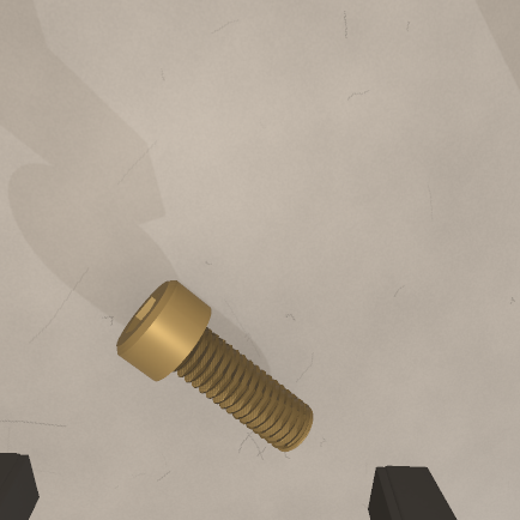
[request] How far forward of the tool tip is the bolt, along the tool axis? [m]
[reply] 0.024 m
[request] how much sideways and how much vertical for the gripper to target the bolt
[m]
[reply] right 0.001 m; up 0.016 m
[request] Find the gripper displacement, left-right and up-down in the camera view, that aligns it with the surface at 508,50. [m]
[reply] right 0.083 m; up 0.091 m
[request] How far is the surface at 508,50 beyond where the jaws currently end, along the gripper axis? [m]
[reply] 0.074 m
